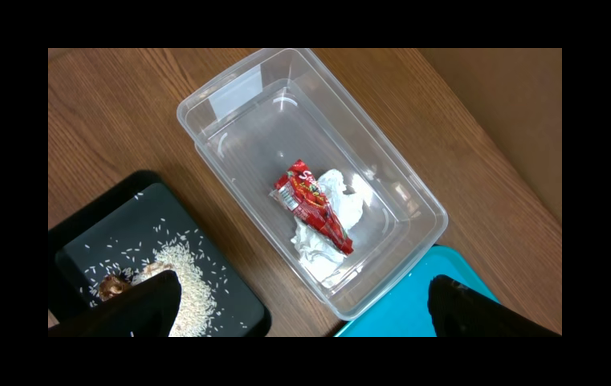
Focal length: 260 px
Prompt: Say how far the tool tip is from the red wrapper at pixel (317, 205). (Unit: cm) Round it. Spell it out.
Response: Twenty-four centimetres

